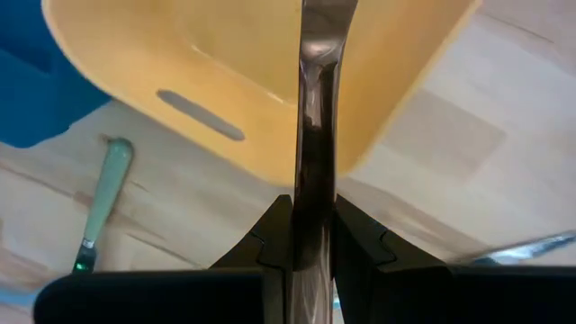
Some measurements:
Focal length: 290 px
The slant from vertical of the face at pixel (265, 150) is 7 deg.
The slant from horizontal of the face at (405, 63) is 86 deg.
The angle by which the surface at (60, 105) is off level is 85 deg.
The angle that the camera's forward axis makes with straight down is 25 deg.
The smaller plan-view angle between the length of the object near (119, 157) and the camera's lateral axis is 63 deg.
